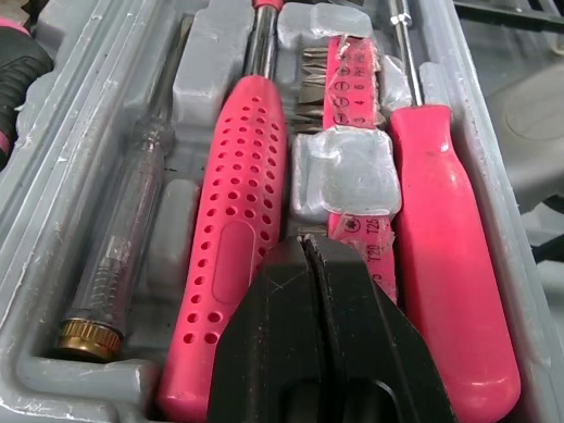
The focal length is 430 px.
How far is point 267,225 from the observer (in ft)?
0.34

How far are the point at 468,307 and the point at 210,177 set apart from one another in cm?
6.8

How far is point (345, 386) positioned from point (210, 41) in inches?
4.82

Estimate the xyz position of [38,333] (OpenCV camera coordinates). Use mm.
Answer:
(-50, 25, 86)

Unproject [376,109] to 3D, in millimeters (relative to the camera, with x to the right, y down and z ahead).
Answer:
(30, -32, 137)

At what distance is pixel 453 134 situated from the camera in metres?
0.14

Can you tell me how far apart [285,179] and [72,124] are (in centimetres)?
5.7

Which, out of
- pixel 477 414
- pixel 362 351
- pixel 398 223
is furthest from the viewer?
pixel 398 223

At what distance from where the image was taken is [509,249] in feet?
0.35

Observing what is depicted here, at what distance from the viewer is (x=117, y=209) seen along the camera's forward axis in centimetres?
10.8

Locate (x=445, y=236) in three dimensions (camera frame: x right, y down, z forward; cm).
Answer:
(4.1, 0.6, 10.8)

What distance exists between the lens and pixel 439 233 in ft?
0.36

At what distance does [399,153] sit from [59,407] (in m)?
0.11

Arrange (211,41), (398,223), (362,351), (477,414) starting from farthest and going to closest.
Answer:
1. (211,41)
2. (398,223)
3. (477,414)
4. (362,351)

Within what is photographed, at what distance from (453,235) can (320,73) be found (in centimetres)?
7.1

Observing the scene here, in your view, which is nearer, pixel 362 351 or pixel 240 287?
pixel 362 351

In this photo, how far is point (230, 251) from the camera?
97mm

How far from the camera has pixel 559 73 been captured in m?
0.31

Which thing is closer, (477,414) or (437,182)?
(477,414)

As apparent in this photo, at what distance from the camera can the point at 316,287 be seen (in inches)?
3.13

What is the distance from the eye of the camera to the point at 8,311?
8.3 cm

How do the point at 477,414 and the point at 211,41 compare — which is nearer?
the point at 477,414
